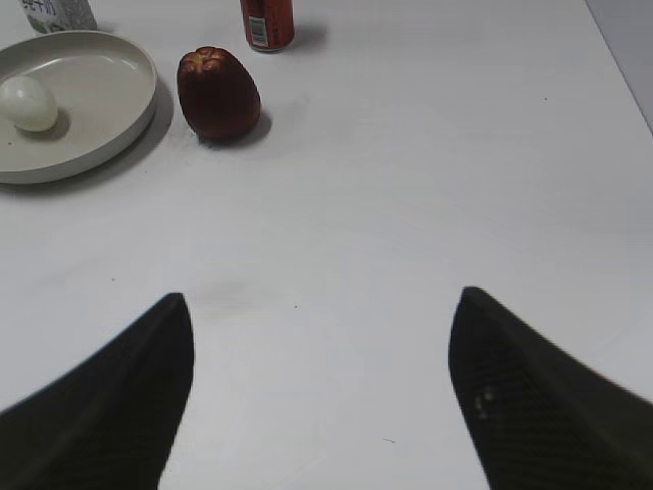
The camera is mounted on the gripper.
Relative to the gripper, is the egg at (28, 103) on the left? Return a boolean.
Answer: true
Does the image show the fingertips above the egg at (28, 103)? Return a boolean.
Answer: false
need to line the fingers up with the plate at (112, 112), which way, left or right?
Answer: left
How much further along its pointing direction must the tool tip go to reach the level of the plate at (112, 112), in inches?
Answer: 15.2 in
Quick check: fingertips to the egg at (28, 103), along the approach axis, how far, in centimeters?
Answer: 35.3 cm
